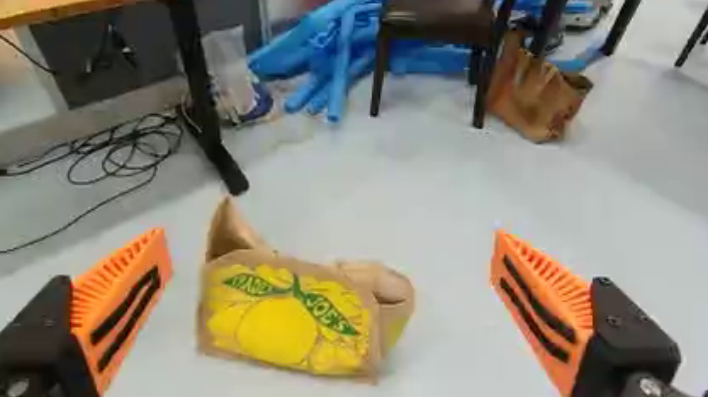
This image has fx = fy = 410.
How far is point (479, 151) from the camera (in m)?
1.562
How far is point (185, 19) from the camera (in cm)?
109.9
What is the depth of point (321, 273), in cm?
83.7
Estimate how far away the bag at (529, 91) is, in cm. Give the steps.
Actual size ≈ 29.3 cm
Opposite edges: (507, 125), (550, 63)
Apparent size = √((550 − 507)² + (125 − 63)²) = 75 px
Depth = focal length × actual size ÷ apparent size = 410 × 29.3 ÷ 75 = 160.2 cm
